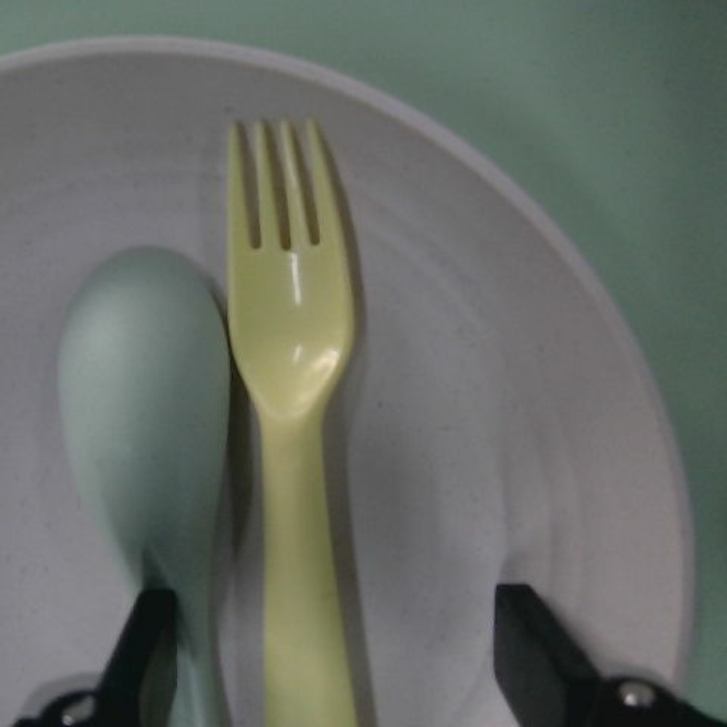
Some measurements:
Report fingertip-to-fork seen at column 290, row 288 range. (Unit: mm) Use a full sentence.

Distance from the claw tips to the fork seen at column 290, row 288 is estimated at 77 millimetres.

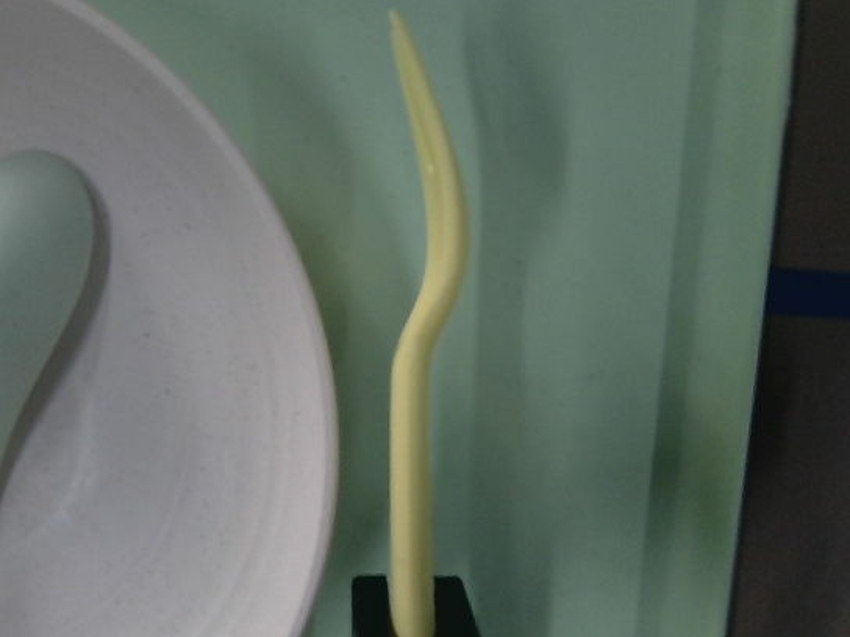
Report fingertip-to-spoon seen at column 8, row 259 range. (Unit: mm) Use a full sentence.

Distance from the claw tips to the spoon seen at column 8, row 259 is estimated at 120 millimetres.

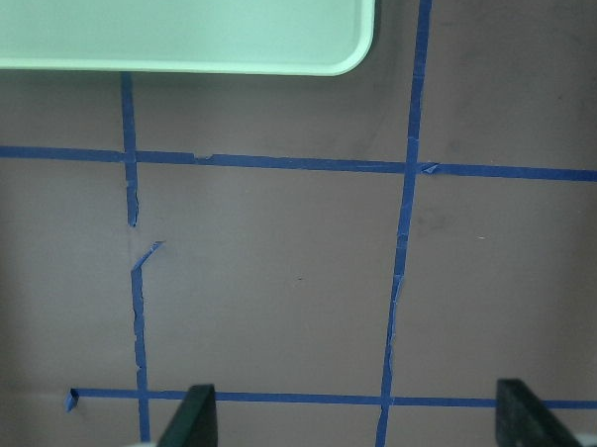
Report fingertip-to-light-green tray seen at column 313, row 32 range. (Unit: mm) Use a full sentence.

Distance from the claw tips to the light-green tray seen at column 313, row 32 is estimated at 304 millimetres.

